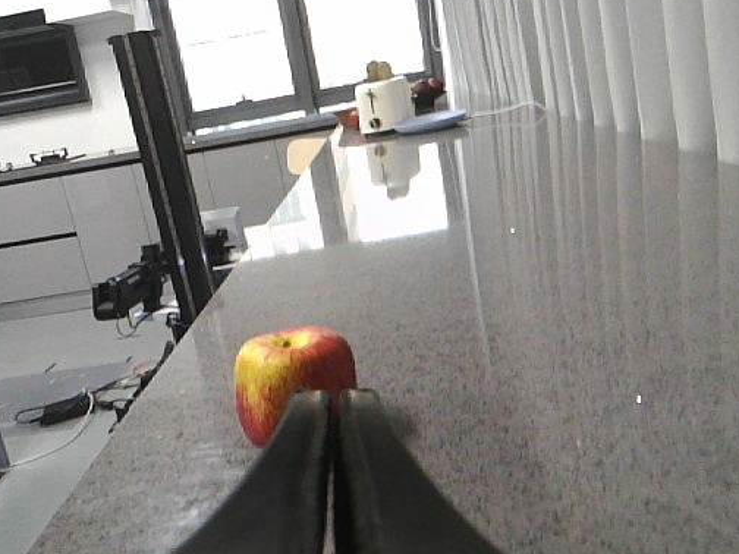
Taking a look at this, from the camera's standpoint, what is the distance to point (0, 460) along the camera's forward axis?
2.394 meters

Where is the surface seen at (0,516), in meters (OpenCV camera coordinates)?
(-1.084, 0.705, 2.112)

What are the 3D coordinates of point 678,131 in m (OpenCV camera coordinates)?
(0.499, -0.237, 1.203)

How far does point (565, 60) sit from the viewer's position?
5.885 ft

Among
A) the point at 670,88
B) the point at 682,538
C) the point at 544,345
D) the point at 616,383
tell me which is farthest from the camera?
the point at 670,88

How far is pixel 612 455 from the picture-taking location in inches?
14.67

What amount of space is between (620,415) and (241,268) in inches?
23.06

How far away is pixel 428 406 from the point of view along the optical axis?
0.452m

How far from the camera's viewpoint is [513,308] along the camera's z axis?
0.598 metres

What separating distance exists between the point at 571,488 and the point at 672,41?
94.5cm

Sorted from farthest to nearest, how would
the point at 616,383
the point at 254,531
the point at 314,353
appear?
the point at 616,383 → the point at 314,353 → the point at 254,531

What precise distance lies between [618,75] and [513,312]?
39.93 inches

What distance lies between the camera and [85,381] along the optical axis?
312.4 cm

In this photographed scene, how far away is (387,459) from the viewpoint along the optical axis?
0.099 metres

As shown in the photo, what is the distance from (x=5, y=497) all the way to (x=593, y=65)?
206.5 cm

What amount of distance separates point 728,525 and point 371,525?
11.02 inches

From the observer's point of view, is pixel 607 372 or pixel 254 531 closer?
pixel 254 531

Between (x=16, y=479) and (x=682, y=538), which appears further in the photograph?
(x=16, y=479)

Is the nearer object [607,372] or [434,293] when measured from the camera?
[607,372]

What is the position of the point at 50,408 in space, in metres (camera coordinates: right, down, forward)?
(-1.254, 0.517, 2.817)

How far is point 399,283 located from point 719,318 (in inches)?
11.67

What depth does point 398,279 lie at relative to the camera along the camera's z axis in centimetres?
73.4

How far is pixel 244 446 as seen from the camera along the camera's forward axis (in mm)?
443
